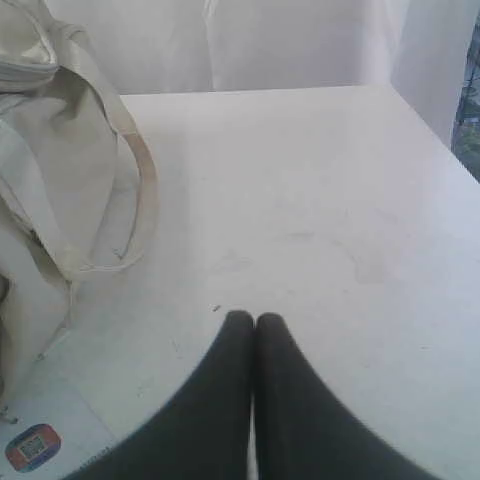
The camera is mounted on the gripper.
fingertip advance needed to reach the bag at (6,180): 0.145 m
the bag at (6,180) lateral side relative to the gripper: left
